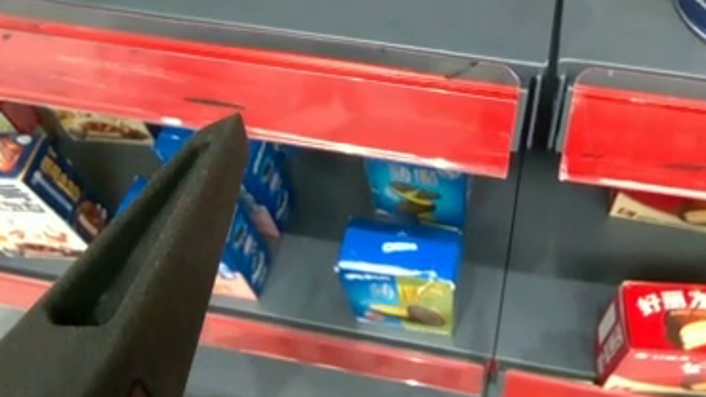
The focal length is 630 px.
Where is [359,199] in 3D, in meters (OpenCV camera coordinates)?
(0.009, 0.000, 0.641)

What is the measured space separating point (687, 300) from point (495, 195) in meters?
0.226

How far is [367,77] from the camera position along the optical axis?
0.779ft

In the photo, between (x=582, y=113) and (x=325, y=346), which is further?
(x=325, y=346)

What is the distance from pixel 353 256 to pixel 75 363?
0.417m

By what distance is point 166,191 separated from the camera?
10.4cm

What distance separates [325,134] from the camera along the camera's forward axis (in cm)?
25.7

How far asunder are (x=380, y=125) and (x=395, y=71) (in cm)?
2.3

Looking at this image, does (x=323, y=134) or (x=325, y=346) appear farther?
(x=325, y=346)

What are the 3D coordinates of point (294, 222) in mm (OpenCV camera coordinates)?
(-55, 22, 638)

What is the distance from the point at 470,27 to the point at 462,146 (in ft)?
0.151

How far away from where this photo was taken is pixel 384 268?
1.589ft

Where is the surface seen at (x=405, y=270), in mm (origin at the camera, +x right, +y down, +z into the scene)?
(41, 54, 480)

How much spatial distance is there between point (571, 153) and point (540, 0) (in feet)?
0.208

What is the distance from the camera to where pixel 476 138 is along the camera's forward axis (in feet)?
0.780

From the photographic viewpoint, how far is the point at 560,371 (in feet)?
1.784

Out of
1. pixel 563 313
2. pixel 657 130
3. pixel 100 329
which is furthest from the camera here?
pixel 563 313

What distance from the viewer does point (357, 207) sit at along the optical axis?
2.094ft

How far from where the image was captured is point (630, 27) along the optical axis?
22.4 centimetres

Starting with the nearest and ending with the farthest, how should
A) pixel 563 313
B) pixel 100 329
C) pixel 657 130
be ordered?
1. pixel 100 329
2. pixel 657 130
3. pixel 563 313

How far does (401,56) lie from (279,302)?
403mm

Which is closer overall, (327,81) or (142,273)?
(142,273)

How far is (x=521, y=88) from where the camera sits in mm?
223
